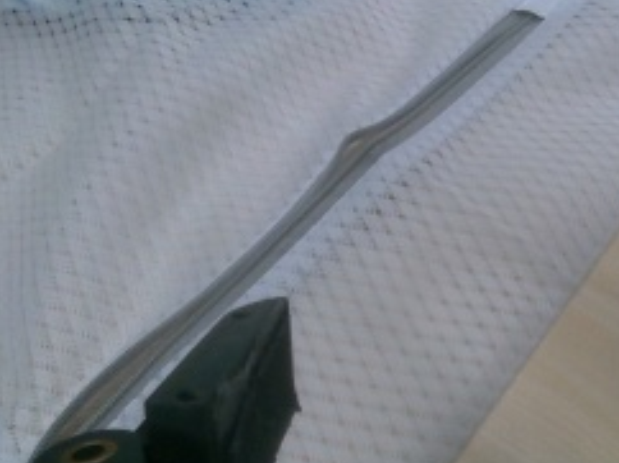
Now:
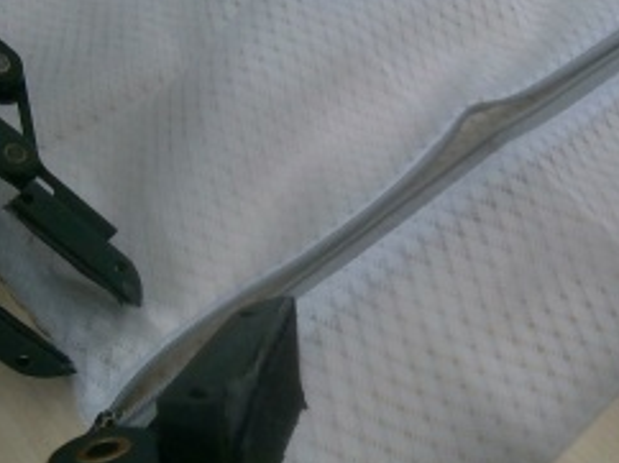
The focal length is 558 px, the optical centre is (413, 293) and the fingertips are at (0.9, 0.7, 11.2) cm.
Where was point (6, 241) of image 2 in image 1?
out of view
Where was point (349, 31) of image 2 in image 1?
[225, 70]
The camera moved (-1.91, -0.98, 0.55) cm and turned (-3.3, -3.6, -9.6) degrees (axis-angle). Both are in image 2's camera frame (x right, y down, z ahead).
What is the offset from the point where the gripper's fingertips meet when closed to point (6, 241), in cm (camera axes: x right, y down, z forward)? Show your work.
Match in image 1: out of view, so can't triangulate
Depth ≈ 18.0 cm
Right of the camera ≈ -13.3 cm
Down from the camera ≈ -1.7 cm
Offset = (right, down, depth) - fingertips = (-13.3, -1.7, 18.0) - (0.9, 0.7, 11.2) = (-14.2, -2.4, 6.8) cm
Is that point where the fingertips would close? no
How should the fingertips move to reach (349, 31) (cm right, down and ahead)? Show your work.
Match in image 1: (225, 70)
Lens distortion: small
Without the rotation = (225, 70) rotated by (3.3, 3.6, 9.6) degrees = (301, 10)
Shift in x = 301 - 349 = -48 px
Pixels from centre = 301 - 413 = -112 px
Depth = (focal length * move right - pixels from centre * move ahead) / shift = (558 * (-1.91) - (-112) * 0.55) / (-48) = (-1065.78 - (-61.6)) / (-48) = -1004.18 / (-48) = 20.9 cm
Right of the camera = (x - centre x) * depth / focal length = (349 - 413) * 20.9 / 558 = -2.4 cm
Down from the camera = (y - centre y) * depth / focal length = (31 - 293) * 20.9 / 558 = -9.8 cm
Offset = (right, down, depth) - fingertips = (-2.4, -9.8, 20.9) - (0.9, 0.7, 11.2) = (-3.3, -10.5, 9.7) cm
Is that point where the fingertips would close? no
